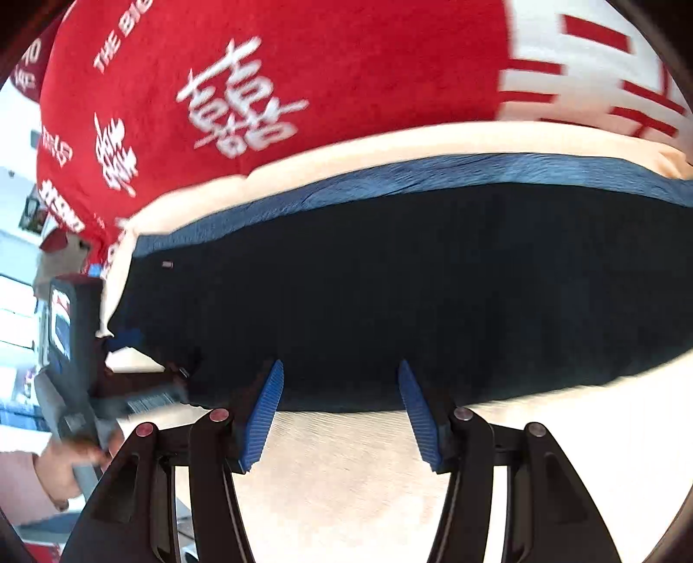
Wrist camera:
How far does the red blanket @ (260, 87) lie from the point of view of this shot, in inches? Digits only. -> 8.7
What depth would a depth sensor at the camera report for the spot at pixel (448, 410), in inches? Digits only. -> 2.8
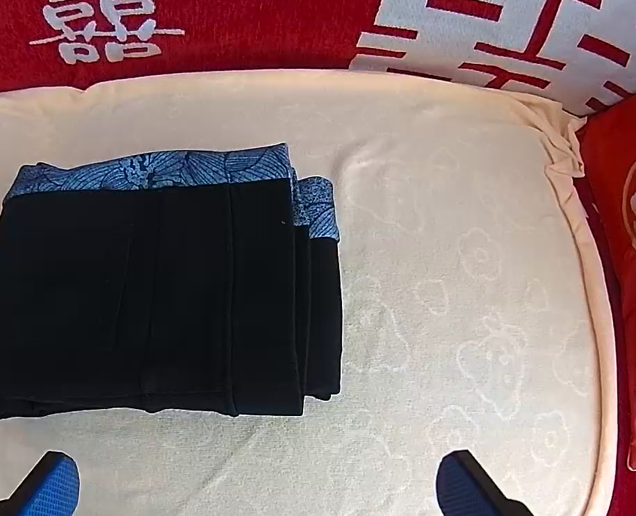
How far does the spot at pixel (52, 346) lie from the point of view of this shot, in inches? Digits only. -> 10.2
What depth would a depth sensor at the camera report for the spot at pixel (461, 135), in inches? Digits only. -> 17.4
